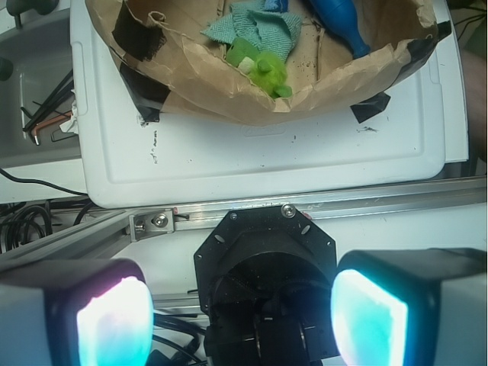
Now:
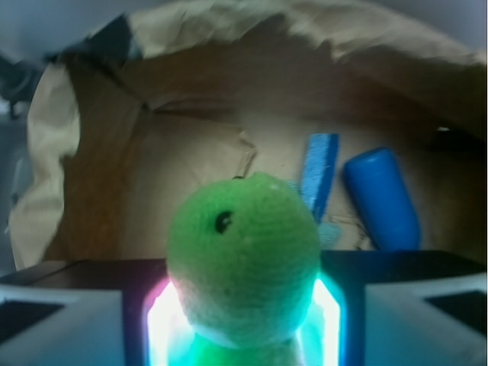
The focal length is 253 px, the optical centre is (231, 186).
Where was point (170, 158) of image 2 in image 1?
[173, 12]
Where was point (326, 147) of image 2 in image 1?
out of view
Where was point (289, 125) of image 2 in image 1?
out of view
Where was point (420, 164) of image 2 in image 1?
out of view
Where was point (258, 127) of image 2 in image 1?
out of view
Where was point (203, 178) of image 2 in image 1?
[201, 21]
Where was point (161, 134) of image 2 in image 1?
out of view
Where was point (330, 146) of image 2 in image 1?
out of view
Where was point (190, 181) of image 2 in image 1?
[192, 26]
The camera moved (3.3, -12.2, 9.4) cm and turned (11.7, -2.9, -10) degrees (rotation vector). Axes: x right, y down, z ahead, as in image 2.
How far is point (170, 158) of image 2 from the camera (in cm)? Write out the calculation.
Match in image 1: (173, 12)
Lens distortion: too large to triangulate
Estimated depth ≈ 22.1 cm
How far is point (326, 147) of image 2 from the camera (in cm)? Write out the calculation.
Match in image 1: out of view, so can't triangulate
Estimated depth ≈ 18.9 cm
